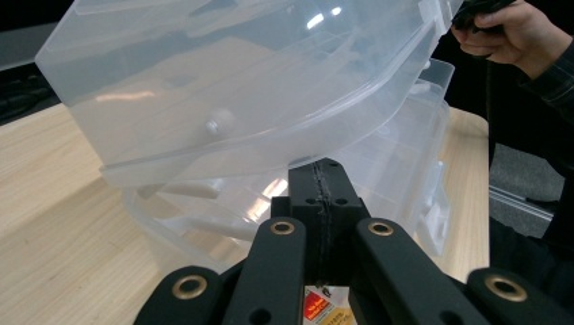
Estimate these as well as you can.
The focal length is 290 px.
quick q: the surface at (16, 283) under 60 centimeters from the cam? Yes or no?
Yes
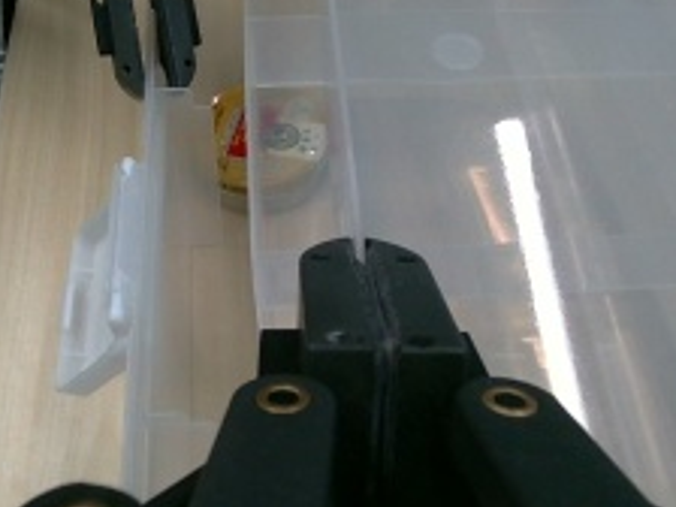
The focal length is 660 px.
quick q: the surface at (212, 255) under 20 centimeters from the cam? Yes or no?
No
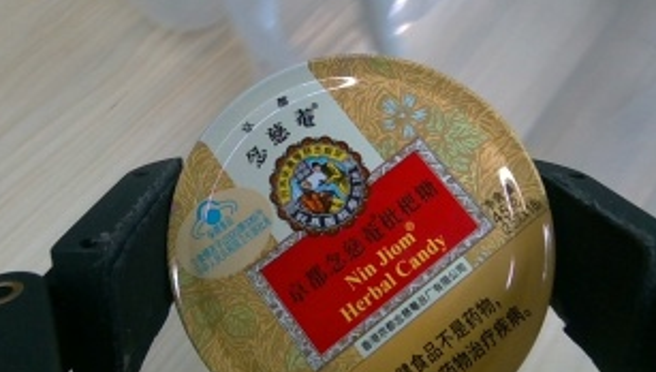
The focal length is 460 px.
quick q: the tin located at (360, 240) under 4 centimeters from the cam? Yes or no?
No
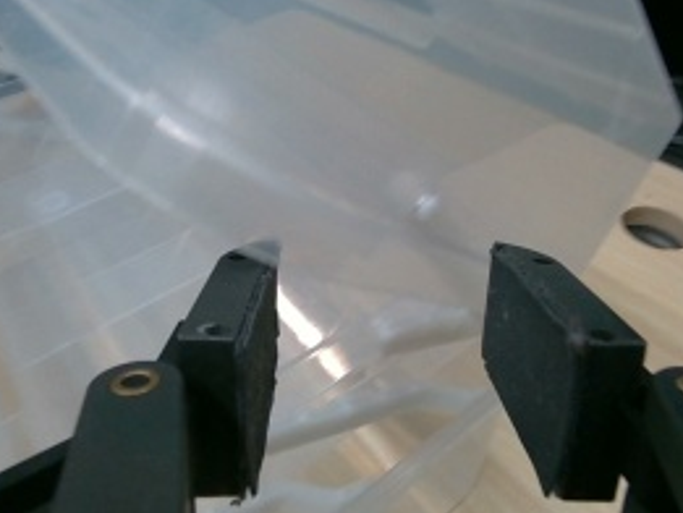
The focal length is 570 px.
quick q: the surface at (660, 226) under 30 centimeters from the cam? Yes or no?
No
